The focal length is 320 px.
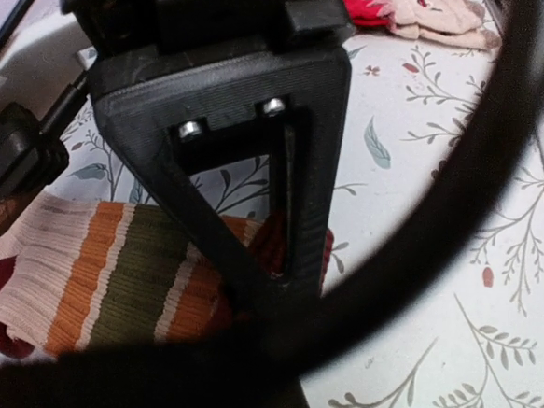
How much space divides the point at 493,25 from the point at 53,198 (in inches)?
13.43

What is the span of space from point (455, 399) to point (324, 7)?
13.1 cm

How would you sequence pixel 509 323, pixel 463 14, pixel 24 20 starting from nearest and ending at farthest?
pixel 24 20
pixel 509 323
pixel 463 14

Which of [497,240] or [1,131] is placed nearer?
[1,131]

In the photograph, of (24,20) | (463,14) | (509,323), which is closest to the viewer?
(24,20)

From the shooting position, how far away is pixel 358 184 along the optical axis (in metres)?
0.138

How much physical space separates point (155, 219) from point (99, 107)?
77 millimetres

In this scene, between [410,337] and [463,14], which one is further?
[463,14]

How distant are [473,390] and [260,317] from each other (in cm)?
8.6

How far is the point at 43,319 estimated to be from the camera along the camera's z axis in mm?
112

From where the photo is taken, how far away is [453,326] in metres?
0.102

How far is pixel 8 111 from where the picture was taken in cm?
7.4

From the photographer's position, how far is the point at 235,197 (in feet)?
0.474

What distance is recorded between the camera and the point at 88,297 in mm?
120

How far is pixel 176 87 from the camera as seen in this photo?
2.63 inches

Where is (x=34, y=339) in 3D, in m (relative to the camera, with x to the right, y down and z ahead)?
(-0.106, 0.062, 0.107)

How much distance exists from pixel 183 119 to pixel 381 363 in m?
0.103

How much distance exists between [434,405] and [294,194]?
0.092 meters

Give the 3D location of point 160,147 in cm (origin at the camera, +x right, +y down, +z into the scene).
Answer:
(-2.7, -1.3, 7.2)

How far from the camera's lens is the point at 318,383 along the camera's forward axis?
10.1 cm

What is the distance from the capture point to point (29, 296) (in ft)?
0.387

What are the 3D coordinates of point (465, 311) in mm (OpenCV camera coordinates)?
(75, 42, 104)

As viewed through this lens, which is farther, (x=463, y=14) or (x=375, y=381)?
(x=463, y=14)
